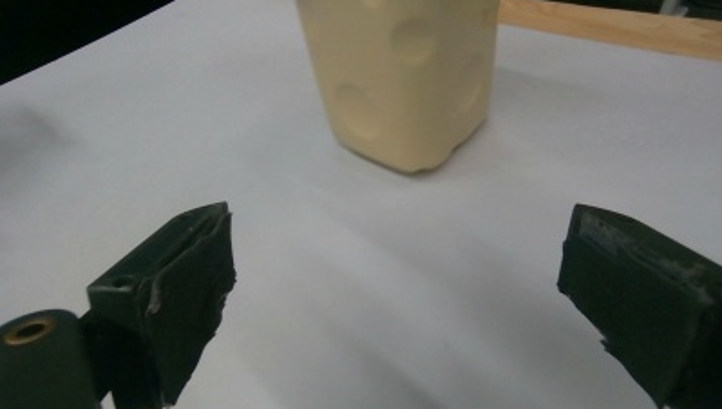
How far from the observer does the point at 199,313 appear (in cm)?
7.5

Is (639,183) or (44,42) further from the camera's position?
(44,42)

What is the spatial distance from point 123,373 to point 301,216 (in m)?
0.162

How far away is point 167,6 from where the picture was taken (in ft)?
1.660

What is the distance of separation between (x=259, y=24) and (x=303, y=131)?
20.8cm

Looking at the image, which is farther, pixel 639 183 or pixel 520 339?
pixel 639 183

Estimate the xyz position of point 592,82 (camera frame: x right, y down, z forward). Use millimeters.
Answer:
(152, -80, 258)

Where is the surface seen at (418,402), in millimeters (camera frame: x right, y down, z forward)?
(22, 76, 150)

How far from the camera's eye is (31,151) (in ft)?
1.064

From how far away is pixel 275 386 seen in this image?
0.163m

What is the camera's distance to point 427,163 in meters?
0.218

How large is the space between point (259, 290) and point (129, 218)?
0.381 feet

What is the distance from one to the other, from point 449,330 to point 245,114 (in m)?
0.225

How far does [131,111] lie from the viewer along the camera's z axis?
34.0 centimetres

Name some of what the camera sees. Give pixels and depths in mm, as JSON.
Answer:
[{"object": "cup", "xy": [400, 71], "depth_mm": 175}]

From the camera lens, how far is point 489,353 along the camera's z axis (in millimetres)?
158

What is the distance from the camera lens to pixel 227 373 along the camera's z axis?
17.0 centimetres

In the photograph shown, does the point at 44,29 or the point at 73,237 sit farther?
the point at 44,29
